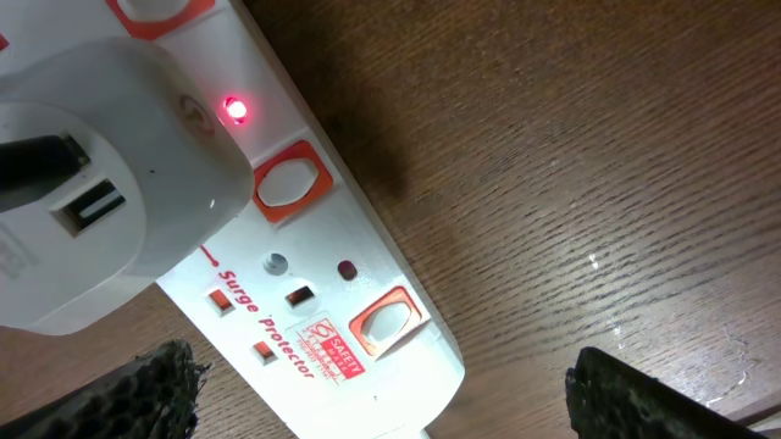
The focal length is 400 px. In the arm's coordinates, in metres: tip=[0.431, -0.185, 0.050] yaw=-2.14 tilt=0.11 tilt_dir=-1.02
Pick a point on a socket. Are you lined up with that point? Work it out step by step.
Socket: pixel (365, 281)
Where the gripper would land: (382, 296)
Gap right in the image ≈ -0.005 m
Gap up in the image ≈ 0.006 m
Image right, in the arm's axes = (cos(yaw), sin(yaw)) = (cos(-2.14), sin(-2.14)) = (-0.539, -0.842)
Image up, in the arm's axes = (-sin(yaw), cos(yaw)) = (0.842, -0.539)
Move = gap right × image right + gap up × image up = -0.005 × (-0.539, -0.842) + 0.006 × (0.842, -0.539) = (0.008, 0.001) m
Goal = tip + move = (0.431, -0.185) + (0.008, 0.001) = (0.439, -0.184) m
Length of the move = √(0.008² + 0.001²) = 0.008 m
Lined up (within 0.02 m)? 0.008 < 0.02, so yes
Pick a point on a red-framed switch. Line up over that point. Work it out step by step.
Red-framed switch: pixel (287, 183)
Where the gripper would land: (382, 296)
Gap right in the image ≈ -0.026 m
Gap up in the image ≈ 0.038 m
Image right, in the arm's axes = (cos(yaw), sin(yaw)) = (cos(-2.14), sin(-2.14)) = (-0.539, -0.842)
Image up, in the arm's axes = (-sin(yaw), cos(yaw)) = (0.842, -0.539)
Move = gap right × image right + gap up × image up = -0.026 × (-0.539, -0.842) + 0.038 × (0.842, -0.539) = (0.046, 0.001) m
Goal = tip + move = (0.431, -0.185) + (0.046, 0.001) = (0.477, -0.184) m
Length of the move = √(0.046² + 0.001²) = 0.046 m
Lined up before the move (within 0.02 m)? 0.046 ≥ 0.02, so no
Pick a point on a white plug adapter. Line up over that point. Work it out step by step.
White plug adapter: pixel (84, 209)
Where the gripper would land: (382, 296)
Gap right in the image ≈ -0.058 m
Gap up in the image ≈ 0.041 m
Image right, in the arm's axes = (cos(yaw), sin(yaw)) = (cos(-2.14), sin(-2.14)) = (-0.539, -0.842)
Image up, in the arm's axes = (-sin(yaw), cos(yaw)) = (0.842, -0.539)
Move = gap right × image right + gap up × image up = -0.058 × (-0.539, -0.842) + 0.041 × (0.842, -0.539) = (0.066, 0.027) m
Goal = tip + move = (0.431, -0.185) + (0.066, 0.027) = (0.497, -0.158) m
Length of the move = √(0.066² + 0.027²) = 0.071 m
Lined up before the move (within 0.02 m)? 0.071 ≥ 0.02, so no
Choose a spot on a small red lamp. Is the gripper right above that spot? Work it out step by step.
Small red lamp: pixel (234, 110)
Where the gripper would land: (382, 296)
Gap right in the image ≈ -0.039 m
Gap up in the image ≈ 0.057 m
Image right, in the arm's axes = (cos(yaw), sin(yaw)) = (cos(-2.14), sin(-2.14)) = (-0.539, -0.842)
Image up, in the arm's axes = (-sin(yaw), cos(yaw)) = (0.842, -0.539)
Move = gap right × image right + gap up × image up = -0.039 × (-0.539, -0.842) + 0.057 × (0.842, -0.539) = (0.069, 0.002) m
Goal = tip + move = (0.431, -0.185) + (0.069, 0.002) = (0.500, -0.183) m
Length of the move = √(0.069² + 0.002²) = 0.069 m
Lined up (within 0.02 m)? 0.069 ≥ 0.02, so no
